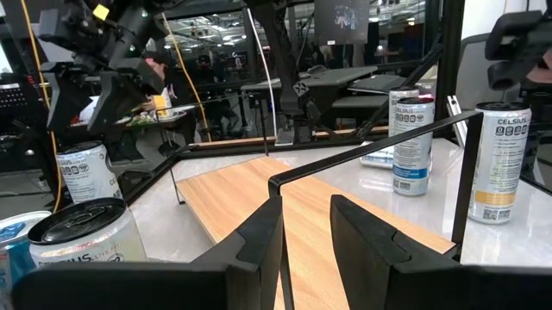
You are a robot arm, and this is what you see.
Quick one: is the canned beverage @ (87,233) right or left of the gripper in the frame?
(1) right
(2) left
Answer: 2
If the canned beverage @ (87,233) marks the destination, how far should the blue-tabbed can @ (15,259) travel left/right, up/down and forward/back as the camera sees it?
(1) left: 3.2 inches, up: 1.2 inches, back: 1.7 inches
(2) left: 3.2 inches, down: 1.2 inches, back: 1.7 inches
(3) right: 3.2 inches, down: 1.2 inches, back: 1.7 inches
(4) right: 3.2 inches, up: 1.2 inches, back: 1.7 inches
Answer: 4
